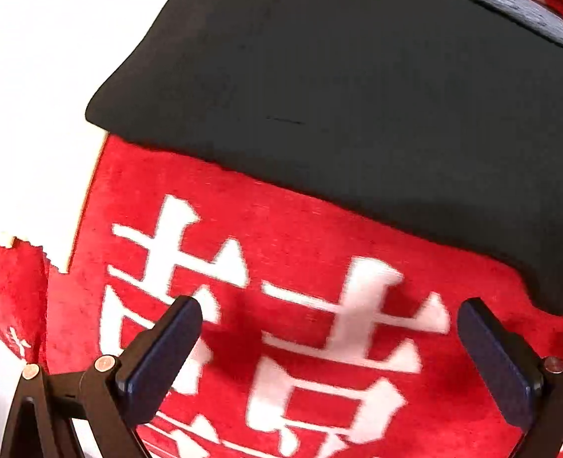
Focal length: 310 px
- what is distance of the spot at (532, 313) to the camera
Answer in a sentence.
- The estimated depth of the spot at (532, 313) from the camera is 137 millimetres.
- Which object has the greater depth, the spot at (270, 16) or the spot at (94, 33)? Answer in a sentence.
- Looking at the spot at (270, 16) and the spot at (94, 33), the one further back is the spot at (94, 33).
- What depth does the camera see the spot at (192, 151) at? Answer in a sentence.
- The distance between the lens and the spot at (192, 151) is 163 millimetres.
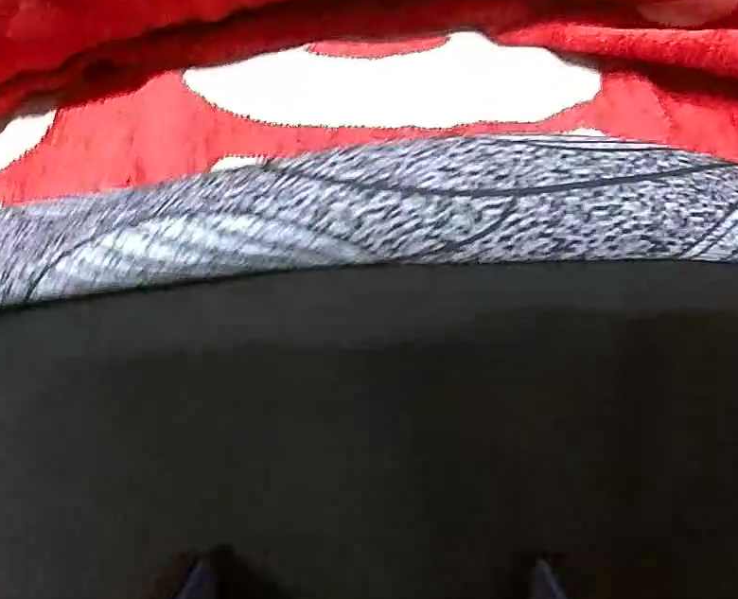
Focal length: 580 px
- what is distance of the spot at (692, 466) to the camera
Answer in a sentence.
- The estimated depth of the spot at (692, 466) from the camera is 114 millimetres.
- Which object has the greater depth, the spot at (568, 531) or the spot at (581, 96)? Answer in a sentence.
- Looking at the spot at (568, 531) and the spot at (581, 96), the one further back is the spot at (581, 96).
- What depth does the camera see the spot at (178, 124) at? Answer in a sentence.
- The distance between the lens and the spot at (178, 124) is 197 millimetres.
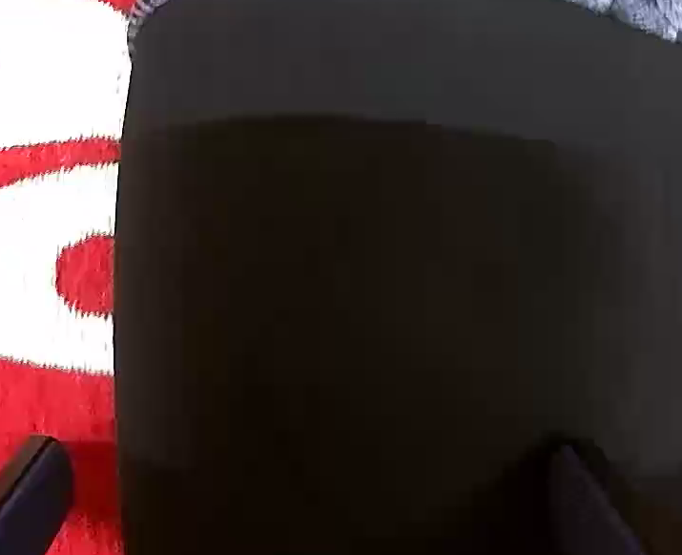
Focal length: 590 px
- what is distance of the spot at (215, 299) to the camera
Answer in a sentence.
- The estimated depth of the spot at (215, 299) from the camera is 105 millimetres.
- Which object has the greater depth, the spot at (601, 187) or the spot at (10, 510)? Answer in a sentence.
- Looking at the spot at (601, 187) and the spot at (10, 510), the one further back is the spot at (601, 187).
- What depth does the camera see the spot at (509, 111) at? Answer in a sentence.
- The distance between the lens and the spot at (509, 111) is 115 millimetres.
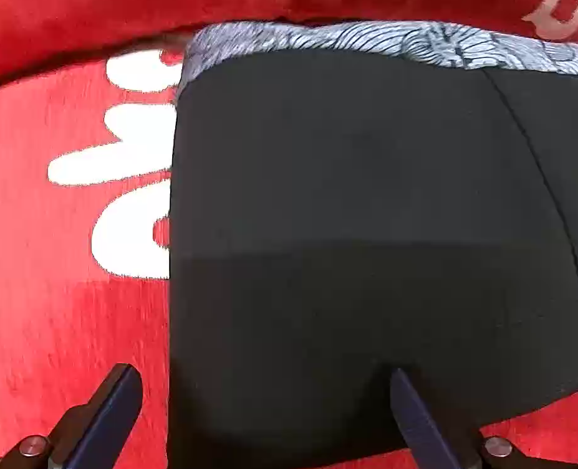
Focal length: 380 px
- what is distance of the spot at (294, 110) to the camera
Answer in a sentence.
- The estimated depth of the spot at (294, 110) from the camera is 152 millimetres.
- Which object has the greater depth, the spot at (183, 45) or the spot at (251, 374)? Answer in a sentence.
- Looking at the spot at (183, 45) and the spot at (251, 374), the one further back is the spot at (183, 45).
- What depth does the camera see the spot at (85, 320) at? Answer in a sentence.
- The distance between the lens and the spot at (85, 320) is 195 millimetres.
